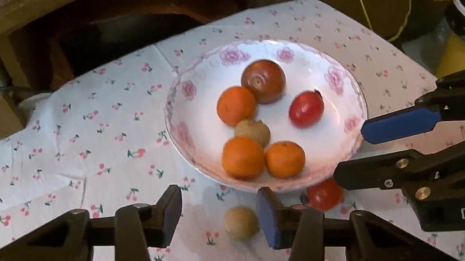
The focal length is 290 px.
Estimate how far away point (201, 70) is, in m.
0.294
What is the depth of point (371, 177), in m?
0.138
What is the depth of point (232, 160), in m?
0.208
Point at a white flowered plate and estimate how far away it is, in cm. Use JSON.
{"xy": [345, 84], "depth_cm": 25.8}
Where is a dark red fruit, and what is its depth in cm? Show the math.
Position in the image: (263, 81)
Opposite edges: (250, 64), (280, 97)
Apparent size = sqrt((280 - 250)^2 + (97 - 64)^2) = 45 px
True size: about 4.2 cm
Distance from the camera = focal length * true size / apparent size = 290 * 4.2 / 45 = 27.1 cm
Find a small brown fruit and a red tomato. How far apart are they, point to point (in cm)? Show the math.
Small brown fruit: pixel (252, 131), depth: about 23.1 cm
Red tomato: pixel (306, 109), depth: about 24.3 cm
Difference across the image: about 5.3 cm
Depth difference = 24.3 - 23.1 = 1.2 cm
Total distance = sqrt(difference across the image^2 + depth difference^2) = sqrt(5.3^2 + 1.2^2) = 5.4 cm
